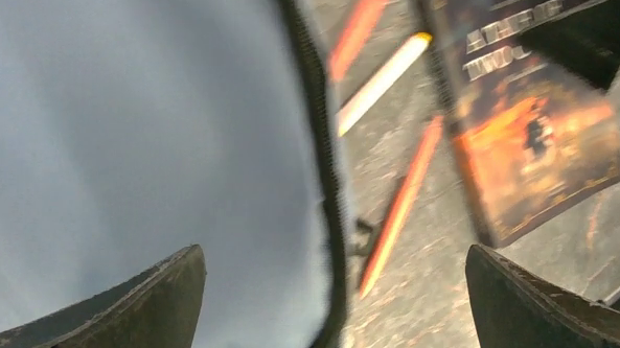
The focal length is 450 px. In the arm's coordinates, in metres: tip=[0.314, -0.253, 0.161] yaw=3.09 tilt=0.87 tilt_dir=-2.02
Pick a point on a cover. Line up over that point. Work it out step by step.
Cover: at (535, 136)
Going straight down, the gripper lands at: (239, 210)
Offset right in the image ≈ 0.233 m
Offset up in the image ≈ 0.047 m
Image right, in the arm's axes = (cos(yaw), sin(yaw)) = (cos(3.09), sin(3.09)) = (-0.999, 0.052)
Image up, in the arm's axes = (-sin(yaw), cos(yaw)) = (-0.052, -0.999)
Move = offset right × image right + offset up × image up = 0.233 × (-0.999, 0.052) + 0.047 × (-0.052, -0.999) = (-0.235, -0.035) m
Goal = tip + move = (0.314, -0.253) + (-0.235, -0.035) = (0.079, -0.288) m
Length of the move = √((-0.235)² + (-0.035)²) = 0.238 m
Already lined up (within 0.02 m)? 0.238 ≥ 0.02, so no
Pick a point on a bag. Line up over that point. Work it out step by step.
Bag: at (114, 134)
Going straight down, the gripper lands at: (239, 210)
Offset right in the image ≈ -0.067 m
Offset up in the image ≈ 0.047 m
Image right, in the arm's axes = (cos(yaw), sin(yaw)) = (cos(3.09), sin(3.09)) = (-0.999, 0.052)
Image up, in the arm's axes = (-sin(yaw), cos(yaw)) = (-0.052, -0.999)
Move = offset right × image right + offset up × image up = -0.067 × (-0.999, 0.052) + 0.047 × (-0.052, -0.999) = (0.064, -0.050) m
Goal = tip + move = (0.314, -0.253) + (0.064, -0.050) = (0.378, -0.303) m
Length of the move = √(0.064² + (-0.050)²) = 0.081 m
Already lined up (within 0.02 m)? 0.081 ≥ 0.02, so no
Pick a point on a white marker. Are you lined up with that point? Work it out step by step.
White marker: at (361, 102)
Going straight down, the gripper lands at: (239, 210)
Offset right in the image ≈ 0.085 m
Offset up in the image ≈ 0.069 m
Image right, in the arm's axes = (cos(yaw), sin(yaw)) = (cos(3.09), sin(3.09)) = (-0.999, 0.052)
Image up, in the arm's axes = (-sin(yaw), cos(yaw)) = (-0.052, -0.999)
Move = offset right × image right + offset up × image up = 0.085 × (-0.999, 0.052) + 0.069 × (-0.052, -0.999) = (-0.089, -0.065) m
Goal = tip + move = (0.314, -0.253) + (-0.089, -0.065) = (0.225, -0.318) m
Length of the move = √((-0.089)² + (-0.065)²) = 0.110 m
Lined up (within 0.02 m)? 0.110 ≥ 0.02, so no
